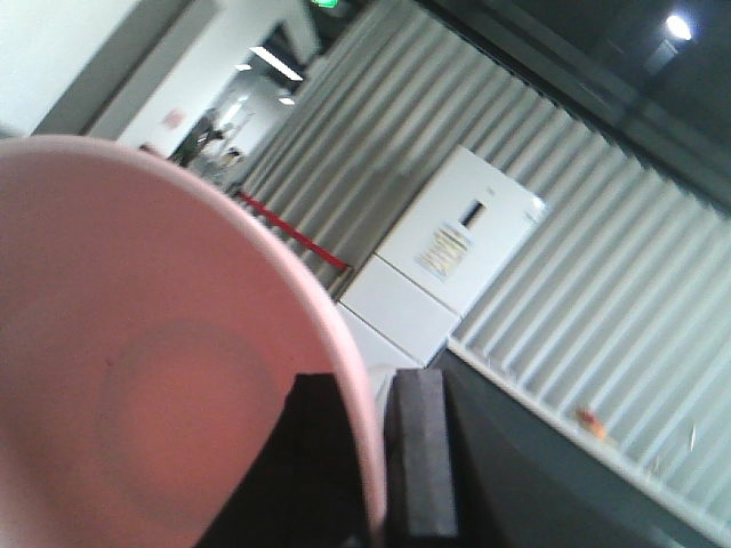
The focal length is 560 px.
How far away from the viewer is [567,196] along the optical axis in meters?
3.570

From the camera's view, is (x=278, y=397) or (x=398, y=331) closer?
(x=278, y=397)

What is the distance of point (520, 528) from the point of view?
6.7 centimetres

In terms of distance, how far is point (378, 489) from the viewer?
8.4 centimetres

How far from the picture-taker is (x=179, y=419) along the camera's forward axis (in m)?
0.150

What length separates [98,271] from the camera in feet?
0.464

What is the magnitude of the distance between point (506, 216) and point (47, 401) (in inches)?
118.09

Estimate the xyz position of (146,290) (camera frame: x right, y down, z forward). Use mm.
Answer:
(-55, 8, 145)

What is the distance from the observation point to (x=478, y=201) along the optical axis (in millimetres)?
3037

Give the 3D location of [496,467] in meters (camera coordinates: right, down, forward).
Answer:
(0.019, 0.029, 0.079)

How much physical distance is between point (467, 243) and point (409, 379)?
9.668 ft

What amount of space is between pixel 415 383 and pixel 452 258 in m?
2.927

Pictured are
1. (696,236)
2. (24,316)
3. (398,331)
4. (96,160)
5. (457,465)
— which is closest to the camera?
(457,465)

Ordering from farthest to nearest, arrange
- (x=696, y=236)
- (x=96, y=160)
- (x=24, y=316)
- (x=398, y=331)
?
(x=696, y=236) > (x=398, y=331) > (x=24, y=316) > (x=96, y=160)

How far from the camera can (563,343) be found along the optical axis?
3.507 m

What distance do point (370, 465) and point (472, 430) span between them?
0.65 inches

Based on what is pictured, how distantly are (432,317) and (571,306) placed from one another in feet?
3.536

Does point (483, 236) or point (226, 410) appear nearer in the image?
point (226, 410)

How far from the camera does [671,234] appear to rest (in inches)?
137.11

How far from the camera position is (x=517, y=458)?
82 mm

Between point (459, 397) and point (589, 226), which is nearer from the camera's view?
point (459, 397)

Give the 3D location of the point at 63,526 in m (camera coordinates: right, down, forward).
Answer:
(-0.075, 0.067, 0.142)
